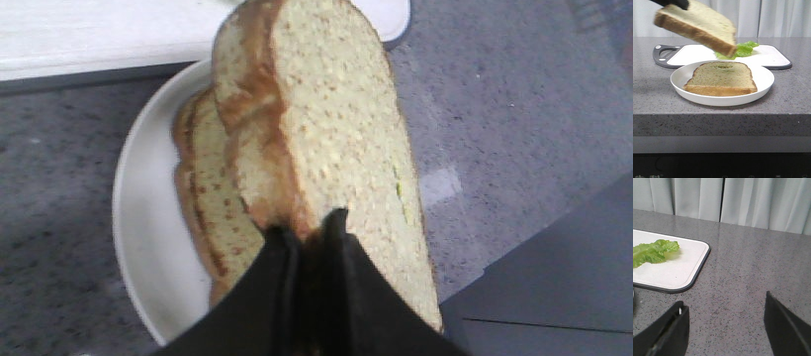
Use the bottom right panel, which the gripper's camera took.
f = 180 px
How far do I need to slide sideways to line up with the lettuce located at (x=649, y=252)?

19.3 cm left.

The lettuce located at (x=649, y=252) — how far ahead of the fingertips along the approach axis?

Around 35.1 cm.

